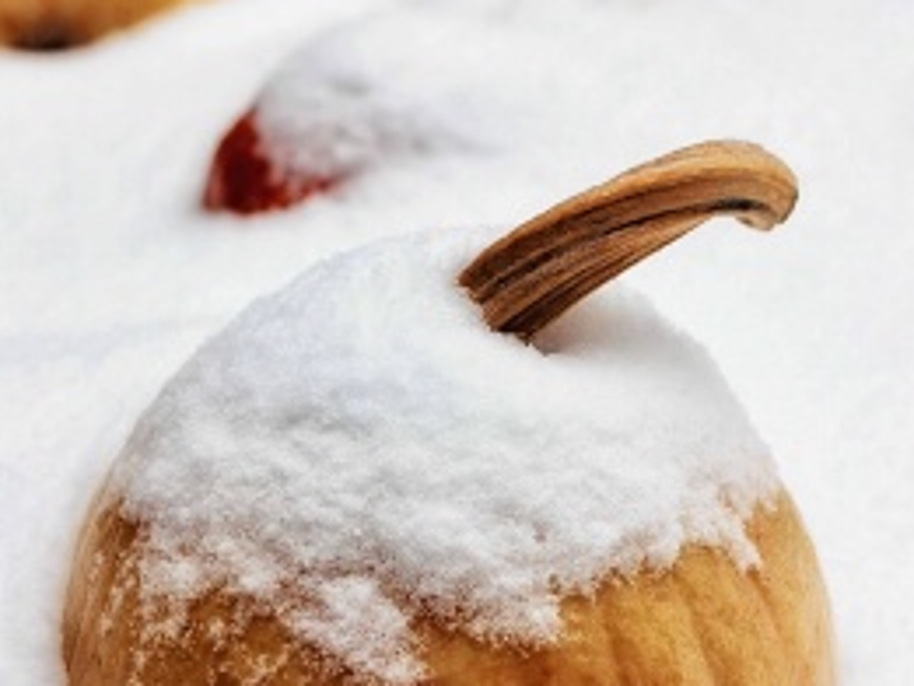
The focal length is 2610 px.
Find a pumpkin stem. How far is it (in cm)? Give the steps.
Pixel: (621, 229)
Opposite edges: (474, 295), (782, 162)
Size in pixels = sqrt((782 - 474)**2 + (295 - 162)**2) = 335 px
Real size ~ 9.4 cm
Depth = focal length * real size / size in pixels = 2610 * 9.4 / 335 = 73.2 cm
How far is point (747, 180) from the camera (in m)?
0.72
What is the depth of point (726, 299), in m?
1.06
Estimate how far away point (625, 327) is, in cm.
78.7
